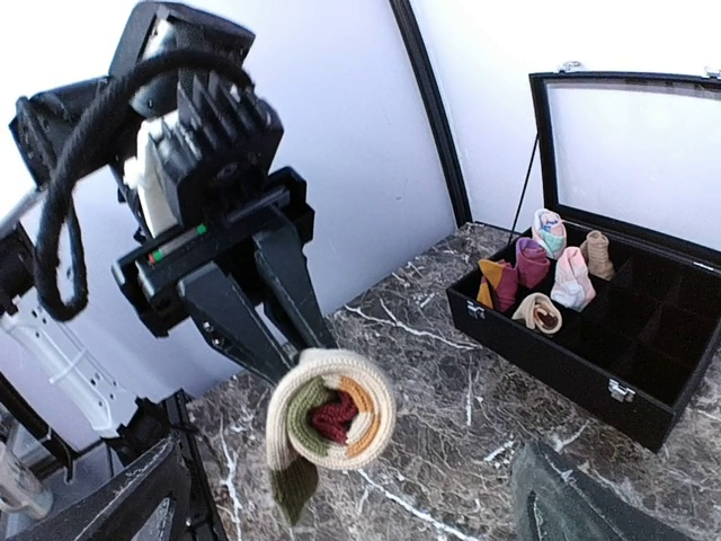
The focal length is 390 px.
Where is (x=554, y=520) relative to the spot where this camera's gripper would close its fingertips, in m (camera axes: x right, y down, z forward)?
(0.050, 0.009, -0.022)

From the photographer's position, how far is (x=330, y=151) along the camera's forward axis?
2.282 feet

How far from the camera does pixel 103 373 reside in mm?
387

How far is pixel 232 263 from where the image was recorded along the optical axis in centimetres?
16.5

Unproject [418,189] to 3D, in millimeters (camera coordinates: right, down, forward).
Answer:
(149, -177, 819)

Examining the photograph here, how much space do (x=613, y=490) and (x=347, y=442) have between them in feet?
1.154

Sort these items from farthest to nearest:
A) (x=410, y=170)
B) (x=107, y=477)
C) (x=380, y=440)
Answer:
(x=410, y=170), (x=107, y=477), (x=380, y=440)

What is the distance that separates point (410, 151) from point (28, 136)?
713 mm

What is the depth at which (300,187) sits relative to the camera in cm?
18.6

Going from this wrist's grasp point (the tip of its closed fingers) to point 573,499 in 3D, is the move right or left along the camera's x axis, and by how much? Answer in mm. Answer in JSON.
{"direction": "right", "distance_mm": 48}

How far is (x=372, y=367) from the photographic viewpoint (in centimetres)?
11.7

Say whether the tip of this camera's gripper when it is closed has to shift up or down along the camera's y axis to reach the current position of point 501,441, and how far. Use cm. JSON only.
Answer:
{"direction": "down", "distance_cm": 14.0}

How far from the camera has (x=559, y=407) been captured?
1.281ft

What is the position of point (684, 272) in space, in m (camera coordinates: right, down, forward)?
(0.458, 0.001, 0.391)

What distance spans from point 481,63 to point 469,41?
0.159ft

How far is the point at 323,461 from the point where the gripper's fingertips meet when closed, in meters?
0.022

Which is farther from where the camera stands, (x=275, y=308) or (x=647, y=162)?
(x=647, y=162)

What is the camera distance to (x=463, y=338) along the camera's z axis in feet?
1.806

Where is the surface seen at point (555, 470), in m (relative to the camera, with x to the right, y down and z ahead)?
(0.048, 0.046, 0.073)

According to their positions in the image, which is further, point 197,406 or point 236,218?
point 197,406

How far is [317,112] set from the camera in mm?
662

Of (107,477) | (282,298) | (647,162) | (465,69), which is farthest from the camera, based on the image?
(465,69)

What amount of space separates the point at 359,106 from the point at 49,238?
0.705m

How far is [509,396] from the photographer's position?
43.4cm

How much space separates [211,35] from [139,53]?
47 millimetres

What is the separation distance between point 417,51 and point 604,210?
18.87 inches
